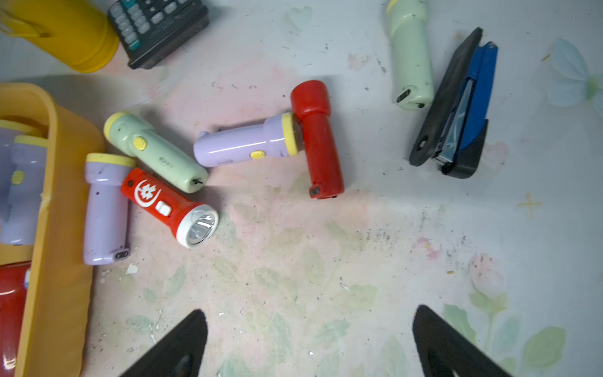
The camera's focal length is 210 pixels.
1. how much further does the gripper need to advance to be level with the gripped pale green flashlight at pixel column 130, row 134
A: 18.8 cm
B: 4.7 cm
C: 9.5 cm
A
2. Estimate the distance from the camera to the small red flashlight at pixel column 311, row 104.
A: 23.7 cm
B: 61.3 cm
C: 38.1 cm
A
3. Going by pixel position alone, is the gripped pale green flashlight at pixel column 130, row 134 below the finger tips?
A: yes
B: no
B
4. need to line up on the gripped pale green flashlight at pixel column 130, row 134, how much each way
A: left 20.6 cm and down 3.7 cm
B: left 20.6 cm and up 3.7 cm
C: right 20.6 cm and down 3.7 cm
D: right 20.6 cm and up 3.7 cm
B
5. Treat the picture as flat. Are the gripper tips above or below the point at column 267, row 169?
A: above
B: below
B
